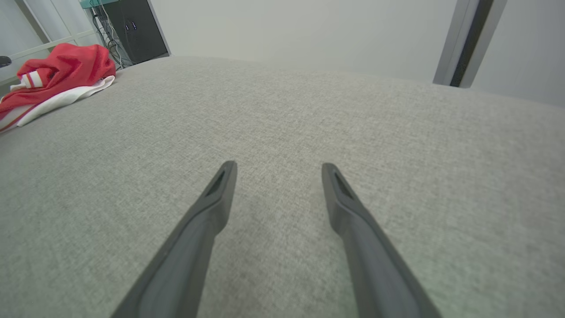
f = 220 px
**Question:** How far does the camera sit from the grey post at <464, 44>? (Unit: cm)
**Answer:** 39.8 cm

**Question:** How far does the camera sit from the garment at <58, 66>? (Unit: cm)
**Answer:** 27.1 cm

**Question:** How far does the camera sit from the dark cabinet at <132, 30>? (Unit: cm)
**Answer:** 152.5 cm

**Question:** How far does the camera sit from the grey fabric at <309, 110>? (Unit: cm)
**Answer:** 18.5 cm

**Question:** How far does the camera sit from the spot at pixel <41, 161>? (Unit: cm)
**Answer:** 17.6 cm

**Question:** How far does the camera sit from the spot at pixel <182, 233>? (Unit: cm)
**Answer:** 6.8 cm

